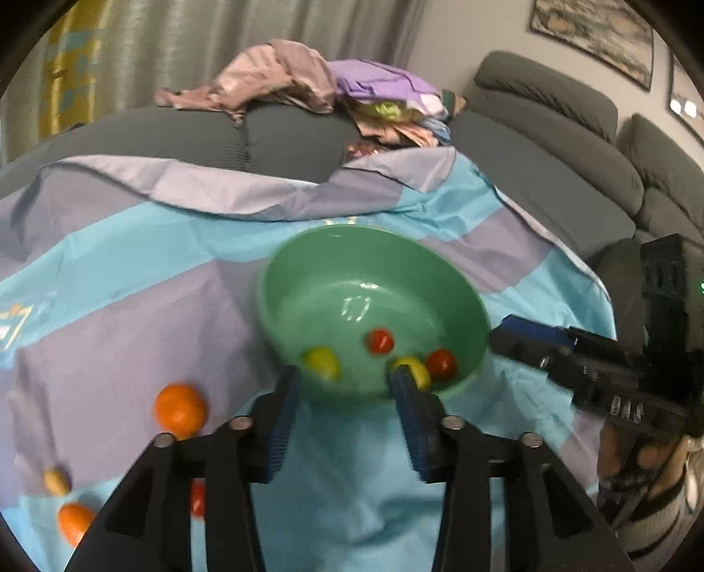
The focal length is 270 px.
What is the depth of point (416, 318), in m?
0.311
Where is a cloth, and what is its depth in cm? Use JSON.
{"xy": [275, 82], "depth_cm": 37.5}
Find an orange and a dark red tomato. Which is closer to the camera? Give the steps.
Orange: at (179, 408), depth ~ 15.6 cm
Dark red tomato: at (379, 340), depth ~ 25.3 cm
Comparison: 15.6 < 25.3
Closer to the camera: orange
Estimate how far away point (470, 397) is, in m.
0.247
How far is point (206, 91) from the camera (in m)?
0.396
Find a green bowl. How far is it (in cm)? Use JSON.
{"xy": [335, 283], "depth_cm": 30.9}
